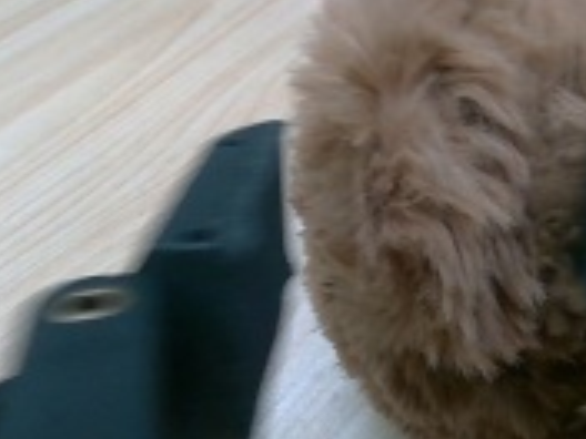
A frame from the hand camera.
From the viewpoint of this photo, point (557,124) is 4.0 inches away.
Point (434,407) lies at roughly 4.8 inches from the camera.
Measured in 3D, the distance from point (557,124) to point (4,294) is 7.4 inches.
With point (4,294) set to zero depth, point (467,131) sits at -5.4 inches.
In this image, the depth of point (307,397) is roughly 7.5 inches.
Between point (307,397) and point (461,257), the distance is 4.0 inches.
